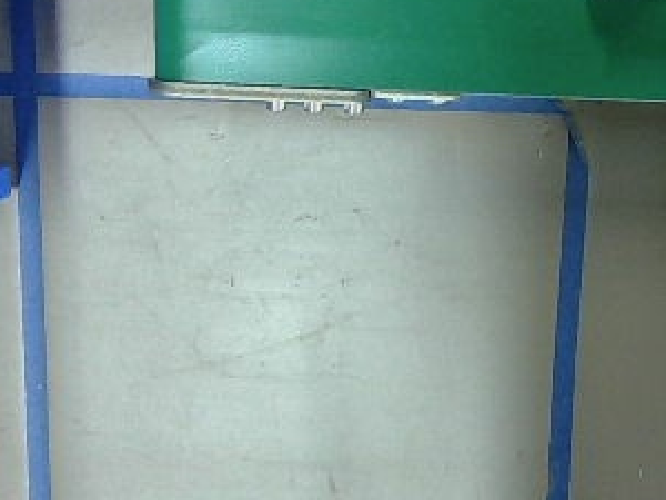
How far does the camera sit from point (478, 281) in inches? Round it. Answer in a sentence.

Its depth is about 18 inches.

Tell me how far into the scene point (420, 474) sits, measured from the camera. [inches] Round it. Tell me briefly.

19 inches or so.

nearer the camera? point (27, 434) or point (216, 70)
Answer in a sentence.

The nearer one is point (216, 70).

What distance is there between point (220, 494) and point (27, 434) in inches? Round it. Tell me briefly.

4 inches or so.

